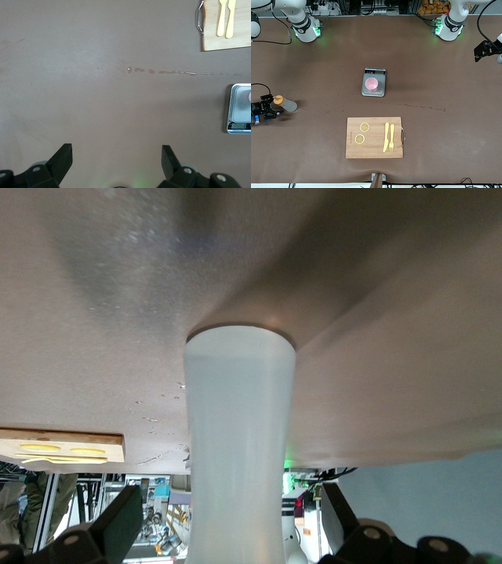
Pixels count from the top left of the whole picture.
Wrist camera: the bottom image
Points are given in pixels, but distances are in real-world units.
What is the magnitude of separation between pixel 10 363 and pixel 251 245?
210 mm

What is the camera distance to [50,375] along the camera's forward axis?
24.2cm

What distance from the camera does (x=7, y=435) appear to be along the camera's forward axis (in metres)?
0.445

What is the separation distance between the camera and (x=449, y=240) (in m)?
0.110

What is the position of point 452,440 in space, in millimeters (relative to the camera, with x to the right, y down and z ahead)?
(370, 118, 559)

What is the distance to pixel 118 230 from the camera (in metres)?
0.106

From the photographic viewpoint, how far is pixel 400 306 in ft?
0.490

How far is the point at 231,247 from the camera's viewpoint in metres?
0.114

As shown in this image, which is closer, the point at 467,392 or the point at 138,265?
the point at 138,265

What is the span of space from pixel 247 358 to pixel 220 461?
58 mm

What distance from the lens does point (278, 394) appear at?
176mm

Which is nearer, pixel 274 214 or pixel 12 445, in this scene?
pixel 274 214

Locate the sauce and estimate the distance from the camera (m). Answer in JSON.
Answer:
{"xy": [240, 422], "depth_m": 0.164}

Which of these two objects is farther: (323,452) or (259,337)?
(323,452)

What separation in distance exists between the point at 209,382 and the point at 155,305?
0.165 feet

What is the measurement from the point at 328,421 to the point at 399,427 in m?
0.117

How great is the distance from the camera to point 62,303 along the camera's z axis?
14.9 cm

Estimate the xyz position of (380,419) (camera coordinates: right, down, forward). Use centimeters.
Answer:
(16.4, 5.4, 38.8)
